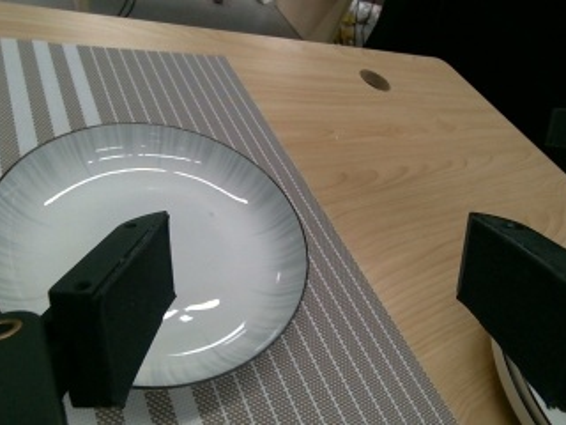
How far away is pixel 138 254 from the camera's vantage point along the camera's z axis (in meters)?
0.074

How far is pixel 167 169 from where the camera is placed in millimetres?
276

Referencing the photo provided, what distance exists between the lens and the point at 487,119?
0.604m

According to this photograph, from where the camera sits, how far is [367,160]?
40.4cm

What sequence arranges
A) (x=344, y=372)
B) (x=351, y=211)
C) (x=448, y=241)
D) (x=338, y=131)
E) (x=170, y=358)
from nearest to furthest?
(x=170, y=358) → (x=344, y=372) → (x=351, y=211) → (x=448, y=241) → (x=338, y=131)

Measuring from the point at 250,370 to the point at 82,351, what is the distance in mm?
170

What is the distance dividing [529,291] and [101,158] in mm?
255

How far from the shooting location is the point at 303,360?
0.234 metres

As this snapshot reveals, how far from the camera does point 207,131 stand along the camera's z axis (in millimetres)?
336

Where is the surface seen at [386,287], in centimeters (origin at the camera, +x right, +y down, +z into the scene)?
(8.0, 5.9, 29.9)

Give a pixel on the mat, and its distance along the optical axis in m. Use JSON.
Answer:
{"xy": [16, 91], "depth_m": 0.284}

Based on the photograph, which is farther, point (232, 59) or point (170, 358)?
point (232, 59)

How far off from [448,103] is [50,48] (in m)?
0.523

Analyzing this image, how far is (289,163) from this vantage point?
350 mm

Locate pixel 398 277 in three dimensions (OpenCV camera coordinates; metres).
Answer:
(0.094, 0.052, 0.311)

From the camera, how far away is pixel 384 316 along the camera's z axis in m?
0.280

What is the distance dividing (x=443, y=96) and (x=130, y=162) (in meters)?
0.506

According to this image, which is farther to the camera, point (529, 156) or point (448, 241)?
point (529, 156)
